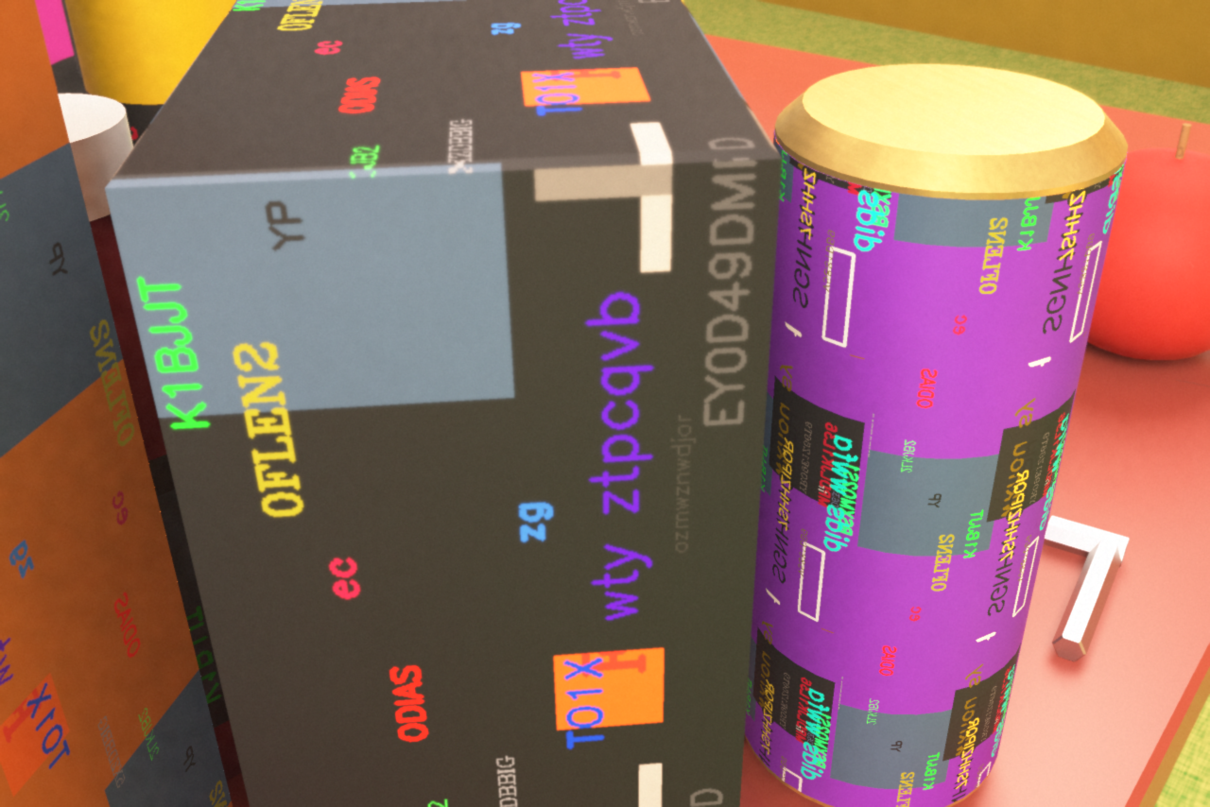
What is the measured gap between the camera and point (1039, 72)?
3.535m

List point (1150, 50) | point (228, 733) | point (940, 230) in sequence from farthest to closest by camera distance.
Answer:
point (1150, 50), point (228, 733), point (940, 230)

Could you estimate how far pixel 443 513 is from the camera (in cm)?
12.5

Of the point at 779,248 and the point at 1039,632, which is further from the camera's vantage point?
the point at 1039,632

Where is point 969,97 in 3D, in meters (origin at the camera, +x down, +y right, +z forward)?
(-0.048, 0.057, 0.192)

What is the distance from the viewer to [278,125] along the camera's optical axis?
0.116m

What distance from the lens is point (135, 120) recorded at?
38.2 centimetres

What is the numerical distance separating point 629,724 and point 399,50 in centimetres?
8.1

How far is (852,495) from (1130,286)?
0.667ft

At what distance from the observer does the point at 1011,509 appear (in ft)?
0.656

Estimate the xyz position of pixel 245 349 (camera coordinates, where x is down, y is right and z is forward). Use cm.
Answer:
(-0.5, -3.3, 11.3)

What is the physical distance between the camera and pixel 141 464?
0.551 feet

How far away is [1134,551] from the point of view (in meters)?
0.309

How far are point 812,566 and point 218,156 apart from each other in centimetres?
13.4

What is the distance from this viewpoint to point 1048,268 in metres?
0.177

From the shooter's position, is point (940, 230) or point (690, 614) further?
point (940, 230)
